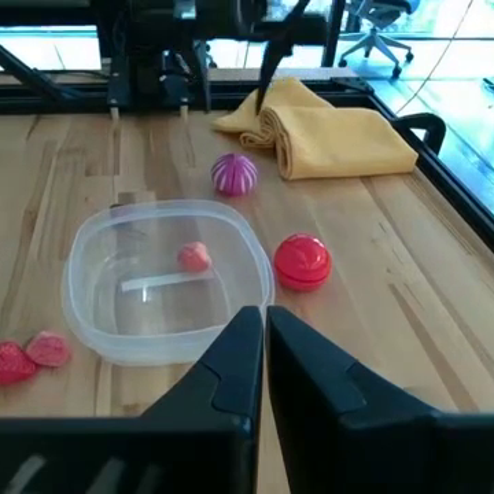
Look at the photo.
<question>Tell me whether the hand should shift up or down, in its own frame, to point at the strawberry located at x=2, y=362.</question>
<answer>It's down in the gripper's frame.</answer>
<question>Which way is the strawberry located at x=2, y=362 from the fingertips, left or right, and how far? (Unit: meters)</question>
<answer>Should be 0.179 m left.</answer>
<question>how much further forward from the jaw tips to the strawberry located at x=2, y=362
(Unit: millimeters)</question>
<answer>Roughly 186 mm ahead of the tips.</answer>
